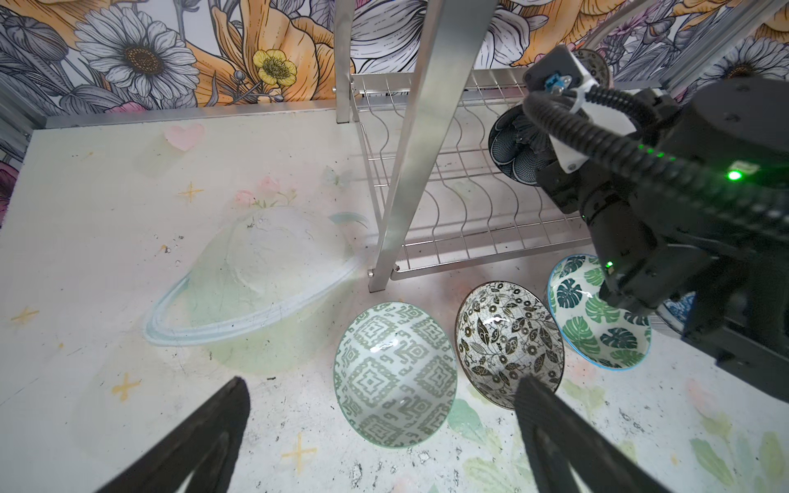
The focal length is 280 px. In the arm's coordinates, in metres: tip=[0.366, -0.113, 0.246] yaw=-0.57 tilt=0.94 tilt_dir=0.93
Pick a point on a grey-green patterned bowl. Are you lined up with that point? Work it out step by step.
Grey-green patterned bowl: pixel (395, 370)
Spot straight below the gripper: (360, 391)
Error right in the image ≈ 0.039 m
Error up in the image ≈ 0.018 m
Image right, in the arm's axes = (cos(yaw), sin(yaw)) = (cos(-0.57), sin(-0.57)) = (0.842, -0.540)
Image up, in the arm's axes = (-sin(yaw), cos(yaw)) = (0.540, 0.842)
Move = error right × image right + error up × image up = 0.039 × (0.842, -0.540) + 0.018 × (0.540, 0.842) = (0.043, -0.006) m
Goal = tip + move = (0.366, -0.113) + (0.043, -0.006) = (0.409, -0.119) m
Distance to move = √(0.043² + (-0.006)²) = 0.043 m
Lined up (within 0.02 m)? 0.043 ≥ 0.02, so no
